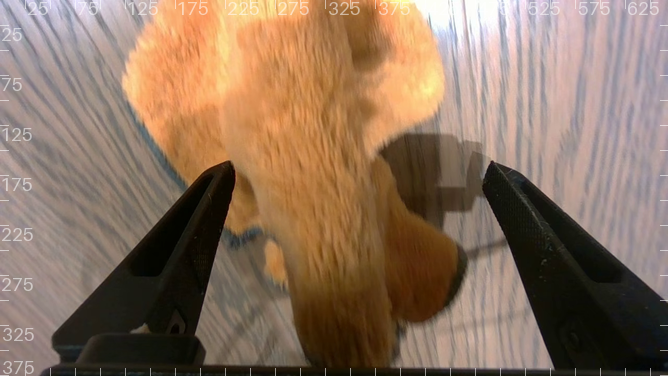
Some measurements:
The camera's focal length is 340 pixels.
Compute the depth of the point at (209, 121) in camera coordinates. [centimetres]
12.1 cm
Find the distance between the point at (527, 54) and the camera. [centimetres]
11.8 cm
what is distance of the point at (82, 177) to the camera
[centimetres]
14.3 cm
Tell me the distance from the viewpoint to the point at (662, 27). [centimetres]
11.4 cm
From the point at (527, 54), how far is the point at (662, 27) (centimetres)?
4.6 cm
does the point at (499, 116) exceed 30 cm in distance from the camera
no
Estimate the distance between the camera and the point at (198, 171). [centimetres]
13.3 cm
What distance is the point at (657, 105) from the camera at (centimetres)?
12.8 cm
